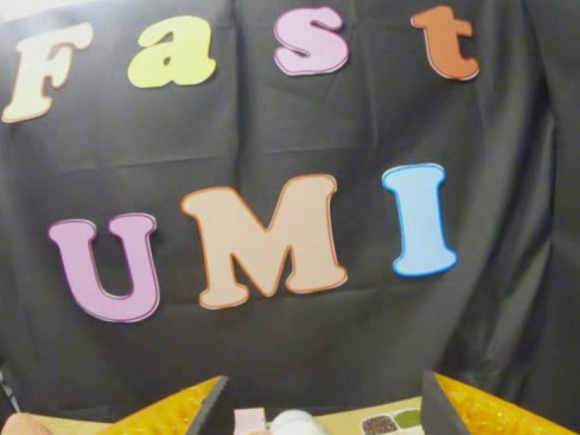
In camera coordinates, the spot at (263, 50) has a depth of 0.908 meters.
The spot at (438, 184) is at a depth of 0.952 meters.
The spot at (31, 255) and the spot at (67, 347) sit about 0.298 meters from each other.
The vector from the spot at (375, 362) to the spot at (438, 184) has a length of 0.557 meters.
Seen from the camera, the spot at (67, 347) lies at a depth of 0.886 meters.
